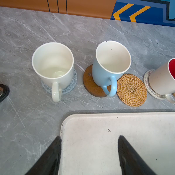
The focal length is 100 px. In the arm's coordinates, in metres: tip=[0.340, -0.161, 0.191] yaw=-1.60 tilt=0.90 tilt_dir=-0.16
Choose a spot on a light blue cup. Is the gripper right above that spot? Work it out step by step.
Light blue cup: at (103, 76)
Spot straight below the gripper: (77, 136)
Error right in the picture ≈ 0.048 m
Error up in the picture ≈ 0.118 m
Picture right, in the arm's axes = (cos(yaw), sin(yaw)) = (cos(-1.60), sin(-1.60)) = (-0.029, -1.000)
Picture up, in the arm's axes = (-sin(yaw), cos(yaw)) = (1.000, -0.029)
Move = error right × picture right + error up × picture up = 0.048 × (-0.029, -1.000) + 0.118 × (1.000, -0.029) = (0.117, -0.051) m
Goal = tip + move = (0.340, -0.161) + (0.117, -0.051) = (0.457, -0.212) m
Length of the move = √(0.117² + (-0.051)²) = 0.128 m
Lined up (within 0.02 m)? 0.128 ≥ 0.02, so no
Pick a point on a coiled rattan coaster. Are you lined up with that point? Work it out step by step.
Coiled rattan coaster: at (131, 90)
Spot straight below the gripper: (77, 136)
Error right in the picture ≈ 0.170 m
Error up in the picture ≈ 0.127 m
Picture right, in the arm's axes = (cos(yaw), sin(yaw)) = (cos(-1.60), sin(-1.60)) = (-0.029, -1.000)
Picture up, in the arm's axes = (-sin(yaw), cos(yaw)) = (1.000, -0.029)
Move = error right × picture right + error up × picture up = 0.170 × (-0.029, -1.000) + 0.127 × (1.000, -0.029) = (0.122, -0.174) m
Goal = tip + move = (0.340, -0.161) + (0.122, -0.174) = (0.462, -0.335) m
Length of the move = √(0.122² + (-0.174)²) = 0.213 m
Lined up (within 0.02 m)? 0.213 ≥ 0.02, so no
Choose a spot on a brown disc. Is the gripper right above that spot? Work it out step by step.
Brown disc: at (88, 81)
Spot straight below the gripper: (77, 136)
Error right in the picture ≈ 0.024 m
Error up in the picture ≈ 0.142 m
Picture right, in the arm's axes = (cos(yaw), sin(yaw)) = (cos(-1.60), sin(-1.60)) = (-0.029, -1.000)
Picture up, in the arm's axes = (-sin(yaw), cos(yaw)) = (1.000, -0.029)
Move = error right × picture right + error up × picture up = 0.024 × (-0.029, -1.000) + 0.142 × (1.000, -0.029) = (0.141, -0.028) m
Goal = tip + move = (0.340, -0.161) + (0.141, -0.028) = (0.481, -0.189) m
Length of the move = √(0.141² + (-0.028)²) = 0.144 m
Lined up (within 0.02 m)? 0.144 ≥ 0.02, so no
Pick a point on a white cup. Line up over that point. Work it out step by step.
White cup: at (53, 63)
Spot straight below the gripper: (77, 136)
Error right in the picture ≈ -0.076 m
Error up in the picture ≈ 0.165 m
Picture right, in the arm's axes = (cos(yaw), sin(yaw)) = (cos(-1.60), sin(-1.60)) = (-0.029, -1.000)
Picture up, in the arm's axes = (-sin(yaw), cos(yaw)) = (1.000, -0.029)
Move = error right × picture right + error up × picture up = -0.076 × (-0.029, -1.000) + 0.165 × (1.000, -0.029) = (0.167, 0.071) m
Goal = tip + move = (0.340, -0.161) + (0.167, 0.071) = (0.507, -0.090) m
Length of the move = √(0.167² + 0.071²) = 0.181 m
Already lined up (within 0.02 m)? 0.181 ≥ 0.02, so no
